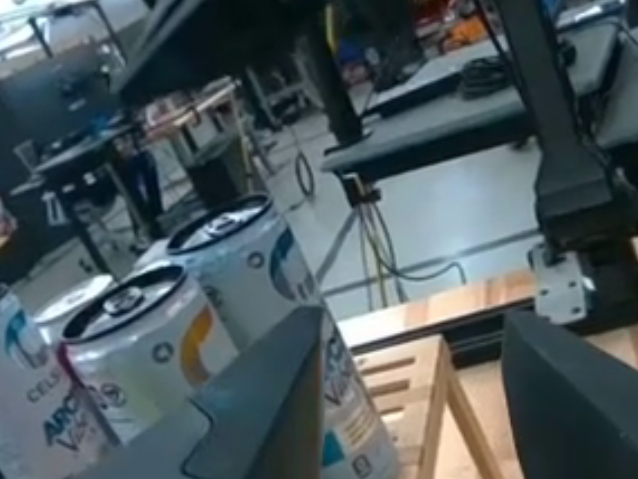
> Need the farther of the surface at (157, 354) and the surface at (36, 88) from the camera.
The surface at (36, 88), it's more distant.
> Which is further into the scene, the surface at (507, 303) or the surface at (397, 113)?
The surface at (397, 113) is further away.
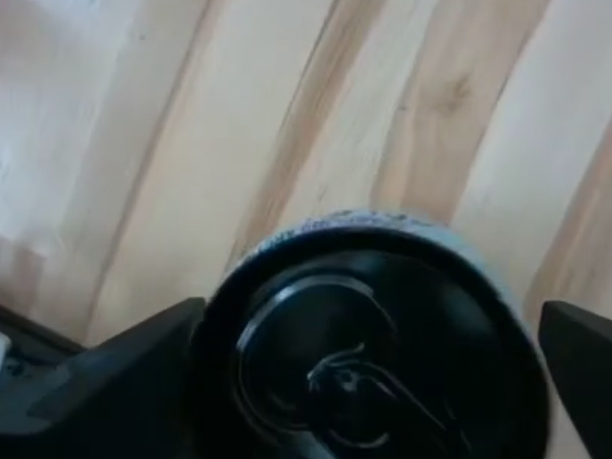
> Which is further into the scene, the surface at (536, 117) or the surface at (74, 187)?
The surface at (74, 187) is further away.
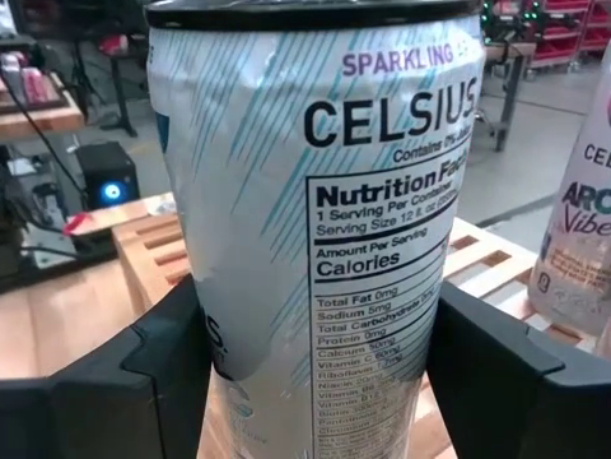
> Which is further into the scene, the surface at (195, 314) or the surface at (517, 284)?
The surface at (517, 284) is further away.
